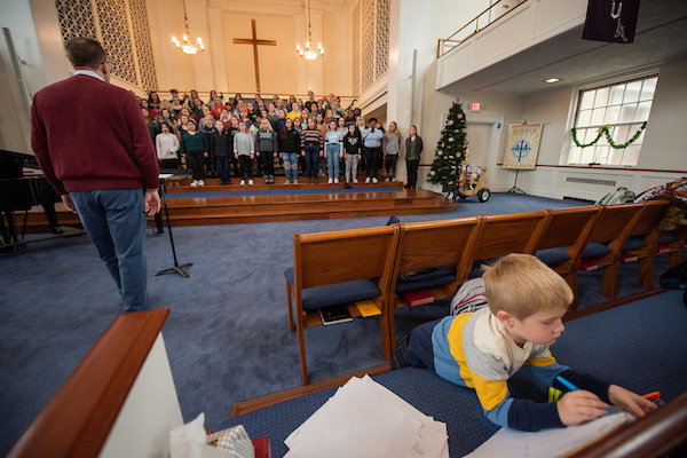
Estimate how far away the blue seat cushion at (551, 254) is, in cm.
189.6
